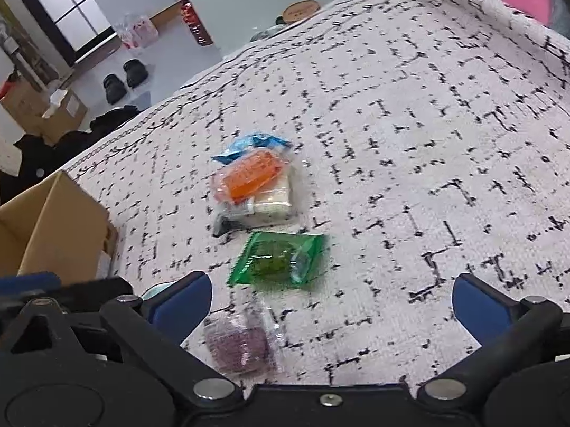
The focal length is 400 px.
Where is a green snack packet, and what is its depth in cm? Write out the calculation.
Position in the image: (273, 257)
Edges: (239, 258), (317, 259)
Size in pixels = √((317 - 239)² + (259 - 258)²) = 78 px
Physical size ≈ 5.4 cm
Depth = focal length · physical size / size in pixels = 400 · 5.4 / 78 = 27.7 cm
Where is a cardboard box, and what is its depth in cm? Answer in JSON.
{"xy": [24, 103], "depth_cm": 161.2}
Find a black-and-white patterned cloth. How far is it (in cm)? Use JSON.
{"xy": [458, 139], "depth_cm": 28.5}
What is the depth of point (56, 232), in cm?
29.4
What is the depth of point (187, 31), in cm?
204.2
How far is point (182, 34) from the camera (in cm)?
205.4
